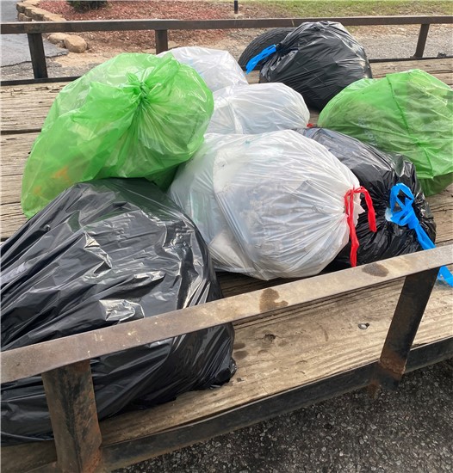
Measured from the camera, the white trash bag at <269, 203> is two hundred nineteen centimetres away.
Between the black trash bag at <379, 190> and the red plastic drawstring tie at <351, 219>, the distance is twenty centimetres.
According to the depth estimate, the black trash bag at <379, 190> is two hundred thirty-five centimetres from the camera.
